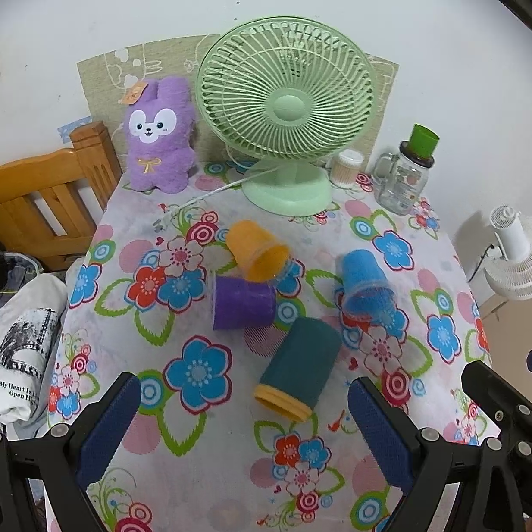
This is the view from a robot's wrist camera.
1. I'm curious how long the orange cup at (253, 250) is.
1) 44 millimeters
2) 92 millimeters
2
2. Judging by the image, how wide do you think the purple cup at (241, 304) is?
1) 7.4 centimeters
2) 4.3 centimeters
1
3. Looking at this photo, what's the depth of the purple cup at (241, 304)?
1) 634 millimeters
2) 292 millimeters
2
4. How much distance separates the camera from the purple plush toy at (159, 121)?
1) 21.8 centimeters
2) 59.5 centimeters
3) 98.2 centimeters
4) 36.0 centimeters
4
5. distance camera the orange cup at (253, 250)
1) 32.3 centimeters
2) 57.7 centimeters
1
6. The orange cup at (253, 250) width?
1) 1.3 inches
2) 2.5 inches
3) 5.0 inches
2
